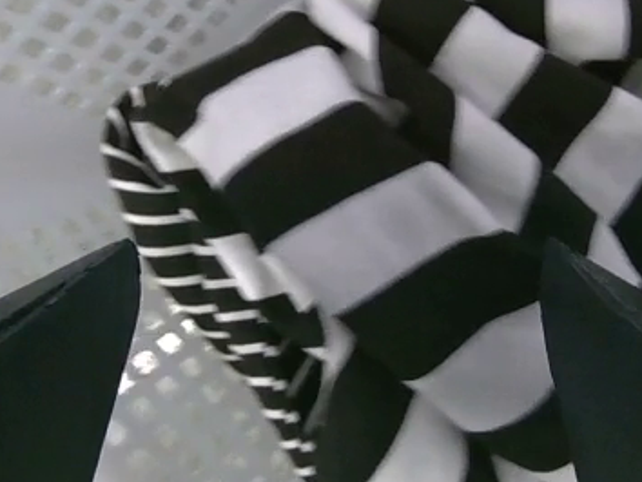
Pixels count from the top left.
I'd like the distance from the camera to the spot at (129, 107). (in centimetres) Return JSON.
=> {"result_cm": 21.8}
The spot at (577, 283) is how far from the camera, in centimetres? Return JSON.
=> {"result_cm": 12.1}
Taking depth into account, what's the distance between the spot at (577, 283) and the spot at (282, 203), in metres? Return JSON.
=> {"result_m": 0.062}
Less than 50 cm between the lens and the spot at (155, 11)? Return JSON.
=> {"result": true}
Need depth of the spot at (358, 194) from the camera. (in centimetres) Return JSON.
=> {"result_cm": 14.8}
